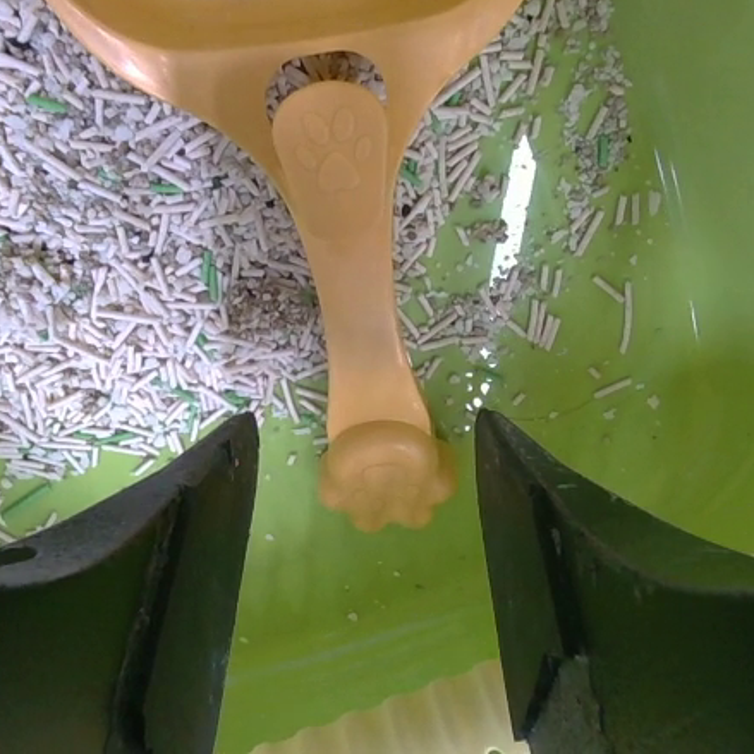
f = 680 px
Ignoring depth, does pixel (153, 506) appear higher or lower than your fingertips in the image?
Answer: Pixel (153, 506) is lower in the image.
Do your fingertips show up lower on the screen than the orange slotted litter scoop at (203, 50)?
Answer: Yes.
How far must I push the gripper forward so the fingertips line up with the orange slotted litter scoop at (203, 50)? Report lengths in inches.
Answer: 1.6 in or so.
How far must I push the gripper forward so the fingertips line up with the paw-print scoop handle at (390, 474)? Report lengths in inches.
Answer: 0.4 in or so.
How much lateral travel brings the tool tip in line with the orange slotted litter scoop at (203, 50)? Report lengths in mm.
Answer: Approximately 29 mm left.
